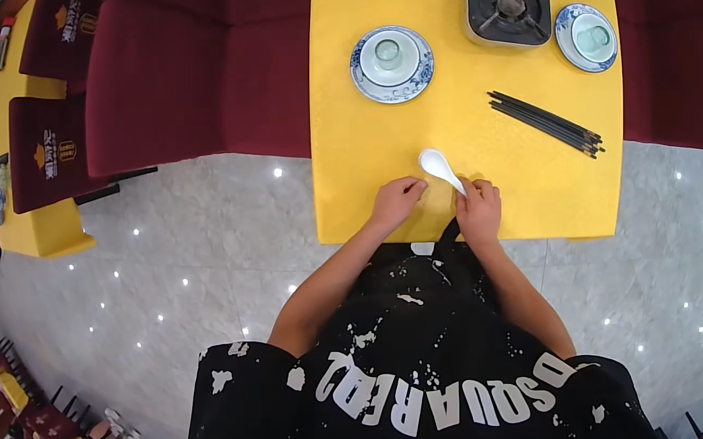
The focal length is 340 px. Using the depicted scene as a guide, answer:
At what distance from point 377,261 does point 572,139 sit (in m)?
0.477

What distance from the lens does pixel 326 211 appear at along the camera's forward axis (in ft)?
2.285

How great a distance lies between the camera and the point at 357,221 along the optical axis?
685mm

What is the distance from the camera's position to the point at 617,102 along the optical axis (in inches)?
20.78

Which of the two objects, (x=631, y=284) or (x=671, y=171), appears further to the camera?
(x=631, y=284)

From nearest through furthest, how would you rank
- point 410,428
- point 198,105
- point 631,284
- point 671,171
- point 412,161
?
point 410,428, point 412,161, point 198,105, point 671,171, point 631,284

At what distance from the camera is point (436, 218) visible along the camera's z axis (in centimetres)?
67.2

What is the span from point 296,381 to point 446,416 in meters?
0.127

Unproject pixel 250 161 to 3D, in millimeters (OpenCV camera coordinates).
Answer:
(-485, -272, 1522)

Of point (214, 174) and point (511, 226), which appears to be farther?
point (214, 174)

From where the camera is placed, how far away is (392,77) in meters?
0.601

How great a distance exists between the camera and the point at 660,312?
4.321ft

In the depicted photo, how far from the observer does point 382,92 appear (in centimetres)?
61.2

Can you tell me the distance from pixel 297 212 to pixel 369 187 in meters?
0.934

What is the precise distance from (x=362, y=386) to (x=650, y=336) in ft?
7.485

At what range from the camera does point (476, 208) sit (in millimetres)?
568

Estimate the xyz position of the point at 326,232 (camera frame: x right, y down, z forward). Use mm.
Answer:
(-52, 26, 704)

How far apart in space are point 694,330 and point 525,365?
257.5cm

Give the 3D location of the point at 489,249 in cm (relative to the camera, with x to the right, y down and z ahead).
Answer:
(24.1, 5.3, 54.9)

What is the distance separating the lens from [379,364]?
0.920 ft

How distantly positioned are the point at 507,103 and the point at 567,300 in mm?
1341

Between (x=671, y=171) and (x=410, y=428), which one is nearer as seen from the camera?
(x=410, y=428)

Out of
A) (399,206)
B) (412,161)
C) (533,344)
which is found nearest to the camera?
(533,344)
